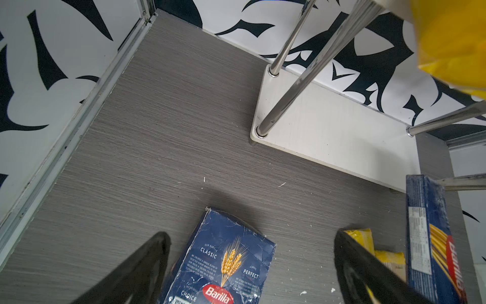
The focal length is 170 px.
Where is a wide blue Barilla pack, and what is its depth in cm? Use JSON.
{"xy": [218, 273], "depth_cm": 26.2}
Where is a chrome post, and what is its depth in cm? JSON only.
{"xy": [367, 10], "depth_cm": 13.0}
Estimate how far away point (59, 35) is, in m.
0.302
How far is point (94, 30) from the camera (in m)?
0.365
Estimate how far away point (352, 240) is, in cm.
7.7
